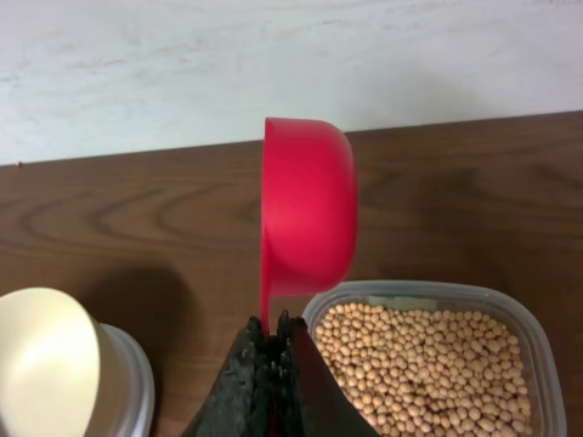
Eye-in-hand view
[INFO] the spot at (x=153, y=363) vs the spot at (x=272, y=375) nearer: the spot at (x=272, y=375)
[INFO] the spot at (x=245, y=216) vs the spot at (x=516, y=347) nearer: the spot at (x=516, y=347)
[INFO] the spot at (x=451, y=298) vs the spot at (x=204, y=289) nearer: the spot at (x=451, y=298)
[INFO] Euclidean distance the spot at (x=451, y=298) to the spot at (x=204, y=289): 23.1 cm
